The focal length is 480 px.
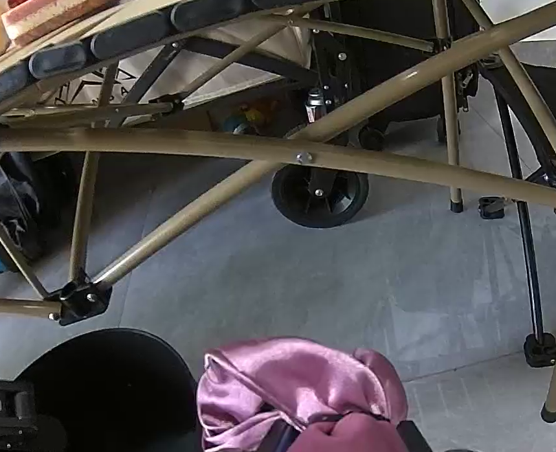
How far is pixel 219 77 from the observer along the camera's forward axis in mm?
767

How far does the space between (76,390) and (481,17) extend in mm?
530

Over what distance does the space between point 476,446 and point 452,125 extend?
47.3 centimetres

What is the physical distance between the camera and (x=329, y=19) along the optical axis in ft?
2.217

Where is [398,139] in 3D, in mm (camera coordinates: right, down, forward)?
(263, -199, 1049)

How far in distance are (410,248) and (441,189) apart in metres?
0.175

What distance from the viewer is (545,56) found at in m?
1.201

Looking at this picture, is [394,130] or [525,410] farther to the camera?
[394,130]

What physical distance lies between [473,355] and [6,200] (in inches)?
33.65

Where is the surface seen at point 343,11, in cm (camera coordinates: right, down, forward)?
(9.2, -34.8, 71.4)

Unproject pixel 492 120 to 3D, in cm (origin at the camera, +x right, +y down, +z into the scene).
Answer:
(49.3, -26.6, 104.2)

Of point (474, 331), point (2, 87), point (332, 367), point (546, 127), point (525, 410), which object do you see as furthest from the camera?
point (474, 331)

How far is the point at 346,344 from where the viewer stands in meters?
0.637

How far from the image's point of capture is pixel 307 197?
32.71 inches

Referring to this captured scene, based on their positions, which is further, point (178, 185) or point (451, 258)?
point (178, 185)

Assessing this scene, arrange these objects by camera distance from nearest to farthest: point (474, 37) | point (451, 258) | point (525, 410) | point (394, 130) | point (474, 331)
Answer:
1. point (474, 37)
2. point (525, 410)
3. point (474, 331)
4. point (451, 258)
5. point (394, 130)

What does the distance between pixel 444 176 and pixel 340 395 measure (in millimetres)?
199

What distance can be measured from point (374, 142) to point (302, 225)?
29.3cm

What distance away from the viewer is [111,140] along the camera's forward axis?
0.267 m

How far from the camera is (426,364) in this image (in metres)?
0.578

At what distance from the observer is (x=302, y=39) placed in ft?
2.398

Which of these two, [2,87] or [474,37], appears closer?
[2,87]

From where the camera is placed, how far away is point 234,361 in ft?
0.459
